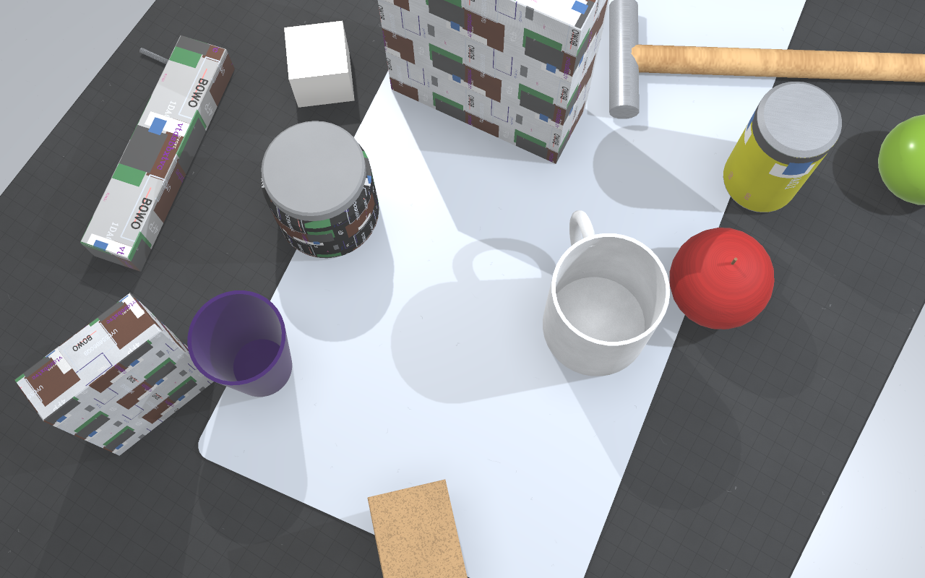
A straight line from the cup at column 241, row 343 to the jar at column 320, row 188 would be 15.4 cm long.
The direct distance between the cube at column 319, row 63 and the box at column 159, row 154 works out to 15.9 cm.
The box at column 159, row 154 lies at roughly 89.2 cm from the camera.
The distance between the camera and the cube at column 319, row 63 comes out to 90.0 cm.
